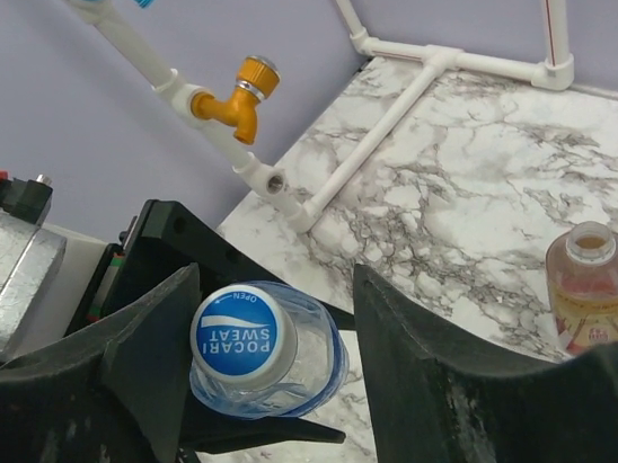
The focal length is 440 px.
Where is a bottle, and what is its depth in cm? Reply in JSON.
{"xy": [267, 345], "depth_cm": 12.8}
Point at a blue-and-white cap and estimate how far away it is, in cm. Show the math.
Location: (241, 330)
Edges: (194, 317), (294, 357)
Apparent size = sqrt((294 - 194)^2 + (357 - 317)^2) = 108 px
Actual size ≈ 3.4 cm
Distance from the camera = focal length * actual size / apparent size = 440 * 3.4 / 108 = 13.9 cm
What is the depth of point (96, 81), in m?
0.621
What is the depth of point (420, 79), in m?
0.721
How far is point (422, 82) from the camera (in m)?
0.719
